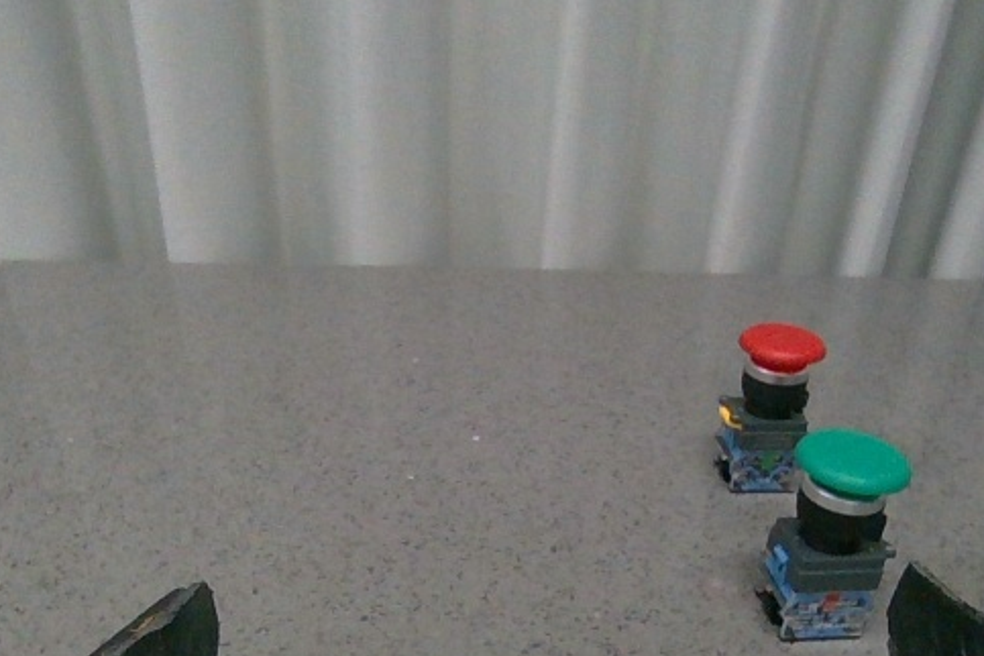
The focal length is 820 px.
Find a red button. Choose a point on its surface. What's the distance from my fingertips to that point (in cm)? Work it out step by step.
Where the fingertips would meet: at (546, 579), depth ≈ 10.2 cm
Red button: at (779, 347), depth ≈ 36.1 cm
Forward = object depth - fingertip depth = 36.1 - 10.2 = 25.9 cm
Right of the fingertips ≈ 13.0 cm
Down from the fingertips ≈ -5.6 cm
Total distance = √(forward² + right² + down²) = √(25.9² + 13.0² + (-5.6)²) = 29.5 cm
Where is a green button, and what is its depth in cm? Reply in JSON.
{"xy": [846, 461], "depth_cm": 27.7}
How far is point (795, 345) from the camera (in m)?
0.361
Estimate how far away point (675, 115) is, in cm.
64.1
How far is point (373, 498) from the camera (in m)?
0.386
